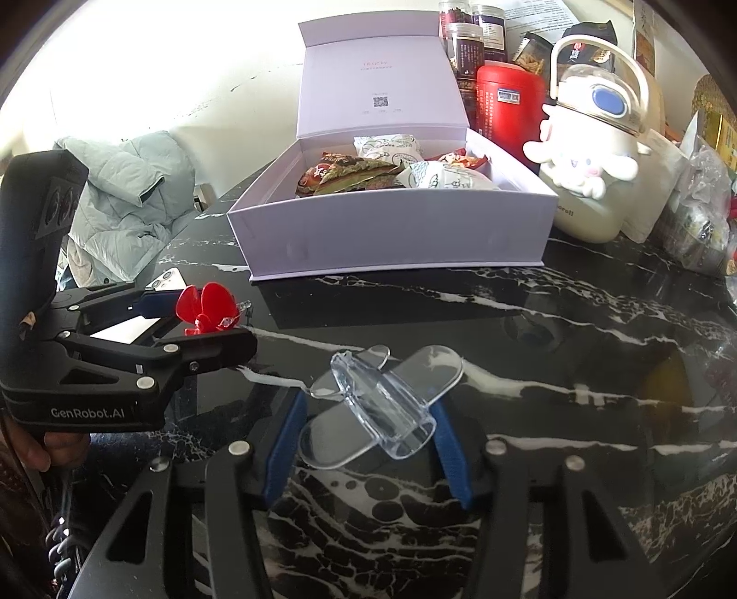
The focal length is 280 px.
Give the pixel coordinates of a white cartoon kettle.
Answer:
[594, 152]

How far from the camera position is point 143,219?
57.7cm

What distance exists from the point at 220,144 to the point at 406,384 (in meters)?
0.87

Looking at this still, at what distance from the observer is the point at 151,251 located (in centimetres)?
57.0

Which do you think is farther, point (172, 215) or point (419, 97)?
point (172, 215)

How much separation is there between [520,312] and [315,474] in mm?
147

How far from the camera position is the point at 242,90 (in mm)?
499

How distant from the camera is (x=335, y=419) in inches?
4.41

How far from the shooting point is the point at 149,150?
1.829 ft

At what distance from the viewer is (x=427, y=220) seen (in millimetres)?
165

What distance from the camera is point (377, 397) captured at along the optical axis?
10.6 centimetres

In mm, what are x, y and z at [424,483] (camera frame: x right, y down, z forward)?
(25, 69, 103)

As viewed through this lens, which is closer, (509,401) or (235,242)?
(509,401)

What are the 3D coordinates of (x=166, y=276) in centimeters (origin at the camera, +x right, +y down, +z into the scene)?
(-18.6, -4.0, 21.6)

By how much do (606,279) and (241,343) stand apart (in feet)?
0.87

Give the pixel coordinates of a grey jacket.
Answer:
[124,202]

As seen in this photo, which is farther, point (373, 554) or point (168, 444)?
point (168, 444)

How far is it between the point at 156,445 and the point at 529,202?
27.2cm

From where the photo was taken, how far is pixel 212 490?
0.177 feet
